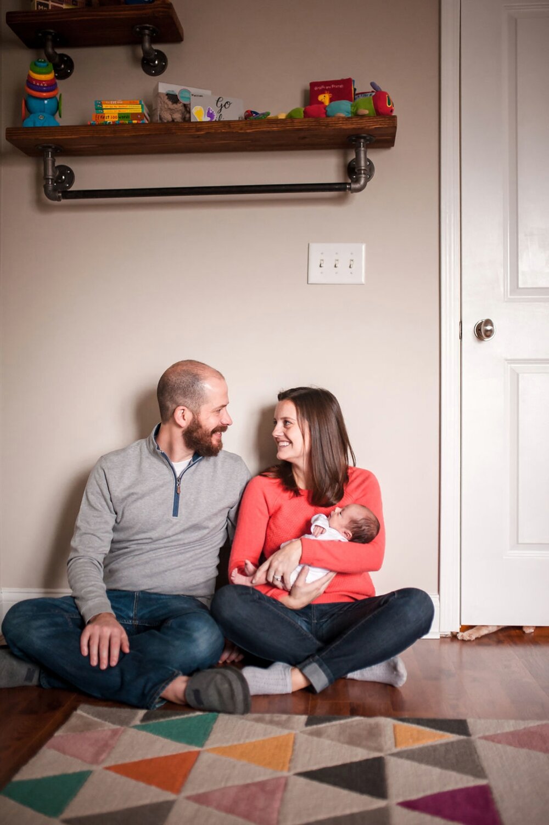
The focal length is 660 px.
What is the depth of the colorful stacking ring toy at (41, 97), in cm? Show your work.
Endpoints: (41, 59), (41, 127)
True size ≈ 19.8 cm
Size in the image = 127 - 59 = 68 px
Distance = focal length · true size / size in the image = 660 · 19.8 / 68 = 192.2 cm
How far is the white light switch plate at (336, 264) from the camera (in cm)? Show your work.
Endpoints: (307, 263), (365, 263)
True size ≈ 17.2 cm
Size in the image = 365 - 307 = 58 px
Distance = focal length · true size / size in the image = 660 · 17.2 / 58 = 195.7 cm
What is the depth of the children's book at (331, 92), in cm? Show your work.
Endpoints: (309, 95), (354, 90)
True size ≈ 13.1 cm
Size in the image = √((354 - 309)² + (95 - 90)²) = 45 px
Distance = focal length · true size / size in the image = 660 · 13.1 / 45 = 192.1 cm
